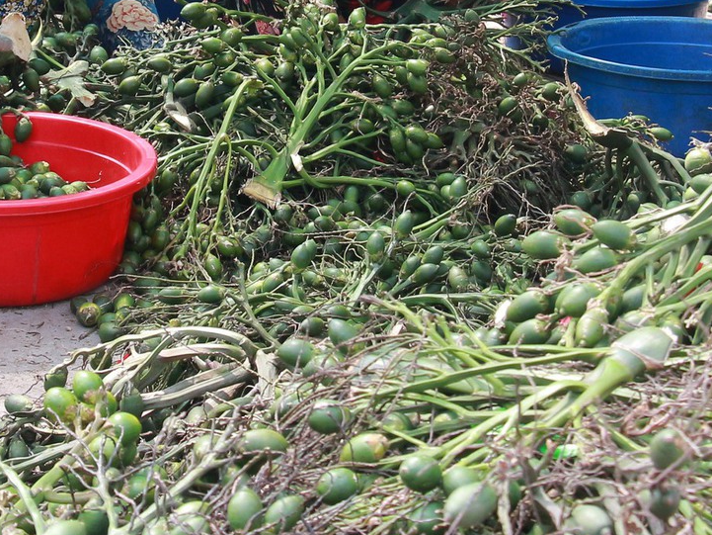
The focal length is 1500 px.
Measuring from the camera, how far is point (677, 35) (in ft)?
13.1

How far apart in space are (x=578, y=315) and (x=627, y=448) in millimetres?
322

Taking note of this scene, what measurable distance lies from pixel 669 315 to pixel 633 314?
0.04 meters

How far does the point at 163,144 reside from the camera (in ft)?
11.1

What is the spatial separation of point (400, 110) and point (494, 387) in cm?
179

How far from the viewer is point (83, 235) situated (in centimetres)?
303

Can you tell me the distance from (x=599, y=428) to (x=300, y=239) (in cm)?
174

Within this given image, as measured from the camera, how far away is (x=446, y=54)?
127 inches

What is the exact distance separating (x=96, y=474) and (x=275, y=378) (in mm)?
243

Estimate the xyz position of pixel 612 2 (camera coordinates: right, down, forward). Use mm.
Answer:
(679, -705, 4023)

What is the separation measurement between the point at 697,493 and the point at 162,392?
722 millimetres

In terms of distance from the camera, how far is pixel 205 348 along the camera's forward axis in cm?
184

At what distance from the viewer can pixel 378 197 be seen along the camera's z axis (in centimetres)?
315

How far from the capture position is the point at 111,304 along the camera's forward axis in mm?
3097

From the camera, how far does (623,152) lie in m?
3.14

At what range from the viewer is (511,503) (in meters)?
1.31

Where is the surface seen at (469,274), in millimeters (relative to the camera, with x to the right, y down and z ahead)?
(203, 11, 2759)

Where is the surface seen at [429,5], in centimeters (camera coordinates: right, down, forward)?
(20, -70, 403)
